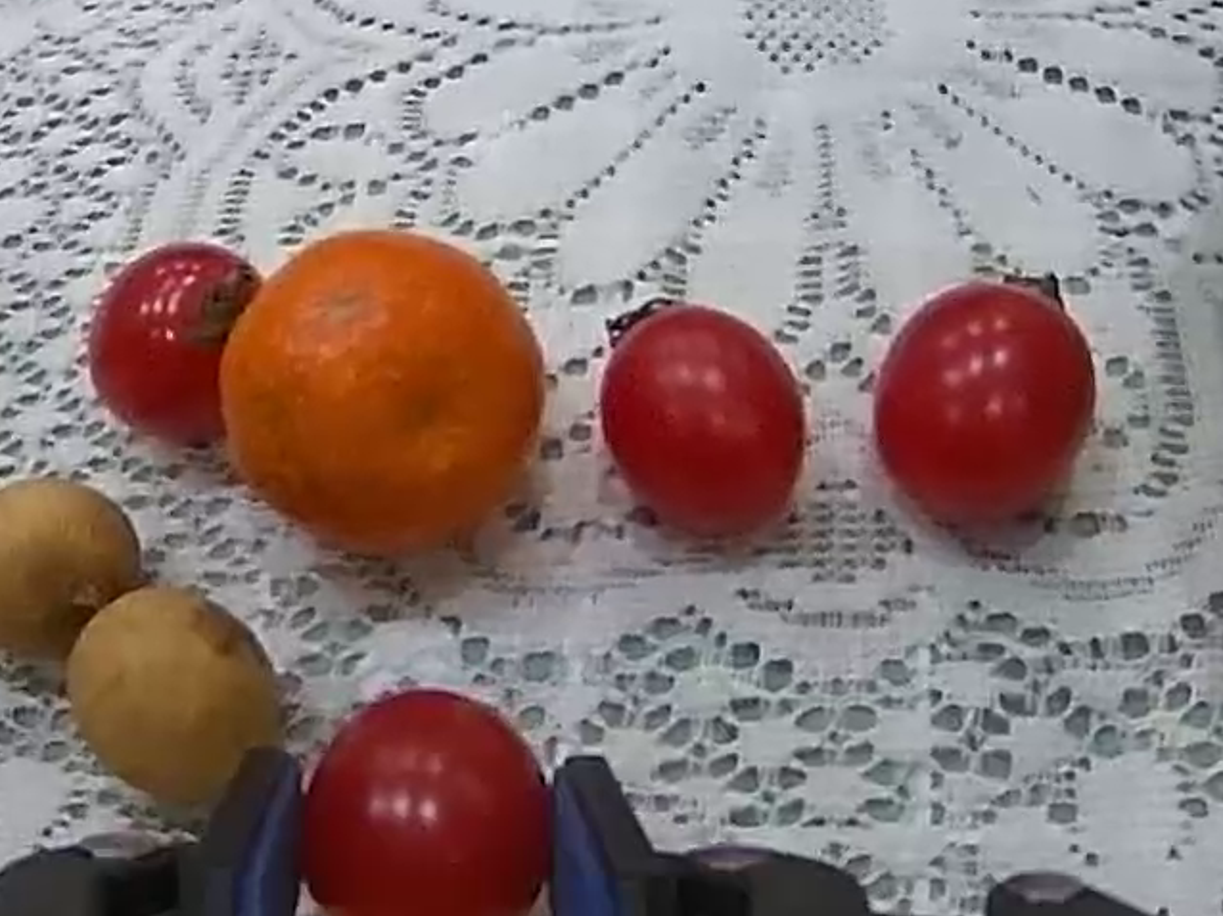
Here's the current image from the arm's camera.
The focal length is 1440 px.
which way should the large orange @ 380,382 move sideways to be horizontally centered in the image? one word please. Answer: right
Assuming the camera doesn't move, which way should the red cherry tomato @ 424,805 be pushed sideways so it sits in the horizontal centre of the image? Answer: right
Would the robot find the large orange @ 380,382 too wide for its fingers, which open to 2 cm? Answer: yes
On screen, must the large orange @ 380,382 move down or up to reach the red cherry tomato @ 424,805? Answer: down
